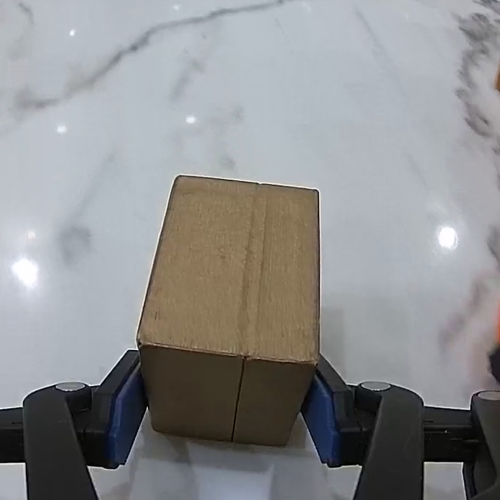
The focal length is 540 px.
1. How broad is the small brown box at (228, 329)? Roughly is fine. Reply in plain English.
40 millimetres
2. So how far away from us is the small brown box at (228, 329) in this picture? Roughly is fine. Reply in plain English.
Around 118 millimetres.
